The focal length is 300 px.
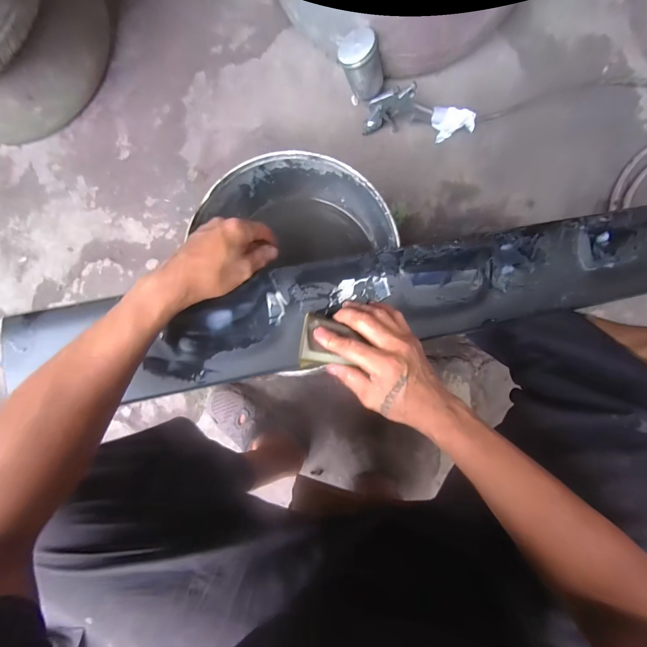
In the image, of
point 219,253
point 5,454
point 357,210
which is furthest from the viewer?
point 357,210

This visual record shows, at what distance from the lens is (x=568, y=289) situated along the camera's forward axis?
0.435 metres

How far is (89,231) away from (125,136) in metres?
0.258

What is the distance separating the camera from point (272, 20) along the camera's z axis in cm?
76.5

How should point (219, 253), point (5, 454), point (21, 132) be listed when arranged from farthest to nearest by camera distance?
1. point (21, 132)
2. point (219, 253)
3. point (5, 454)

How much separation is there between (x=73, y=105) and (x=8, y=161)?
0.229 meters

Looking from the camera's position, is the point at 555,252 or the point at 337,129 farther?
the point at 337,129

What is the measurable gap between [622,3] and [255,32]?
91.3 cm

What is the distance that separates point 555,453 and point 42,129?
3.903ft

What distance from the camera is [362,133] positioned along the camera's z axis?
76.9cm

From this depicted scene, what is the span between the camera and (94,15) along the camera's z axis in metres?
0.678

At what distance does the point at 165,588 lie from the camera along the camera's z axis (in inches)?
12.58

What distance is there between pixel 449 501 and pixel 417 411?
0.688ft

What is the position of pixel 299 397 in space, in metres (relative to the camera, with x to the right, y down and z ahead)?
(-0.058, 0.178, 0.724)

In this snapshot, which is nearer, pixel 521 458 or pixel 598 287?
pixel 521 458

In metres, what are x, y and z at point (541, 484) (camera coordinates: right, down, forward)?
(0.208, 0.154, 0.290)

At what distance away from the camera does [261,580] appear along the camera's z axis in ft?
1.172

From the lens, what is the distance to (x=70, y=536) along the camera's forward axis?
0.972 feet

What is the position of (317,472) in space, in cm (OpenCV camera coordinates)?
(-1.5, 35.4, 72.0)

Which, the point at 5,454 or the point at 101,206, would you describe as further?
the point at 101,206

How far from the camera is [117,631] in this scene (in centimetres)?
30.2

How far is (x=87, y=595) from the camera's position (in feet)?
0.957

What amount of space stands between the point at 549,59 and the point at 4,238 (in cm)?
144.3
